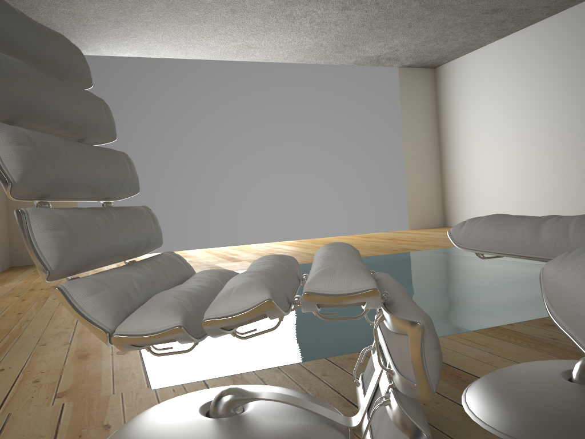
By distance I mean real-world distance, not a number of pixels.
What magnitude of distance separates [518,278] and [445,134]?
5.19 meters

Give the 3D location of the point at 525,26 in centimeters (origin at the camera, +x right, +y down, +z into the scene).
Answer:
(280, -214, 610)

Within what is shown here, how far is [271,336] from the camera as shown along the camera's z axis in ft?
6.31

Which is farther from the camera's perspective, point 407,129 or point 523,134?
point 407,129

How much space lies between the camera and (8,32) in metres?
1.02

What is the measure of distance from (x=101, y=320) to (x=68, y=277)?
19cm

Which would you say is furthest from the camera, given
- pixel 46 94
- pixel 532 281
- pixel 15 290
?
pixel 15 290

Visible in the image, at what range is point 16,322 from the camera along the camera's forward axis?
253cm

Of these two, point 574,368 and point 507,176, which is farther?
point 507,176

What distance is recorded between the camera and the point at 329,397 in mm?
1285

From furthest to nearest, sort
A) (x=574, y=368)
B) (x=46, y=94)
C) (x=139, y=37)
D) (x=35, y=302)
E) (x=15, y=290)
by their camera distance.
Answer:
1. (x=139, y=37)
2. (x=15, y=290)
3. (x=35, y=302)
4. (x=574, y=368)
5. (x=46, y=94)

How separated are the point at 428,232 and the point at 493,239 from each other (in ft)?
18.8

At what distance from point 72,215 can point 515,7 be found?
573 centimetres

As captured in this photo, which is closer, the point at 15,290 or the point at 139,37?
the point at 15,290

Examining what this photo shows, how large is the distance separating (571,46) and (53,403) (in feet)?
19.9

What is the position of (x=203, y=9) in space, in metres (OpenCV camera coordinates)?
(-0.87, -1.90, 4.94)

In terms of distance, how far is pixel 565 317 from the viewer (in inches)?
19.8

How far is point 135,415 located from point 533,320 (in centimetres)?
145

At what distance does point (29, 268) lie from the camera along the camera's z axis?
540cm

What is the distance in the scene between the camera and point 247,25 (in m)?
5.45

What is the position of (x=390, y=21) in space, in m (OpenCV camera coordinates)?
(1.09, -2.03, 5.62)

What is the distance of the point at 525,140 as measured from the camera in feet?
20.5

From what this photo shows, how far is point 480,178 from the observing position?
7.04 metres
